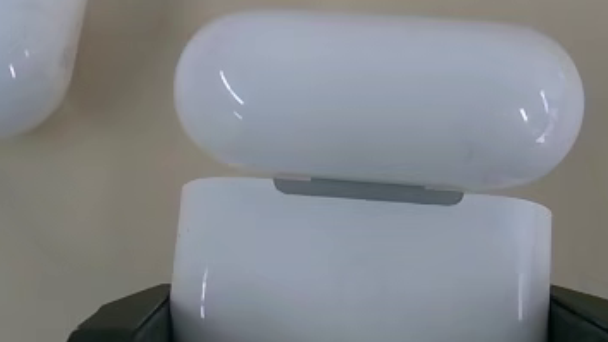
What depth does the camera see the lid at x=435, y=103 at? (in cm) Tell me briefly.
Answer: It's 7.6 cm away.
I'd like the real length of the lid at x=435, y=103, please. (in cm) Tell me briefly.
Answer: I make the lid at x=435, y=103 about 4.7 cm.
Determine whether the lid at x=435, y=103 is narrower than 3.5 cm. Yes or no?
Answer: yes
